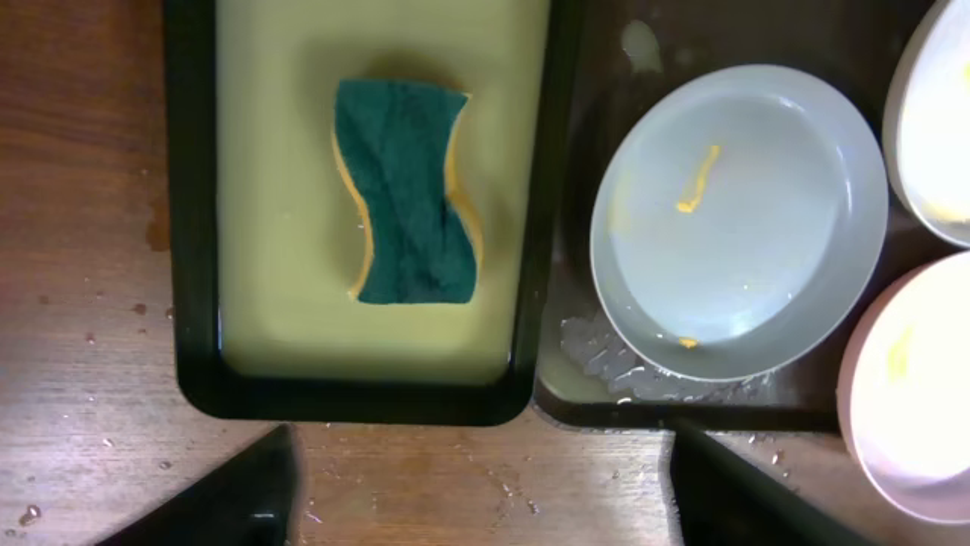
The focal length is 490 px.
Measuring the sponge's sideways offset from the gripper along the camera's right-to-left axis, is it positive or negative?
Positive

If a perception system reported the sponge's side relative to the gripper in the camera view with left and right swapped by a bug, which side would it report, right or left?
Right

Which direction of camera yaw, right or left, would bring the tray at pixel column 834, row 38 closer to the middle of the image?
Right

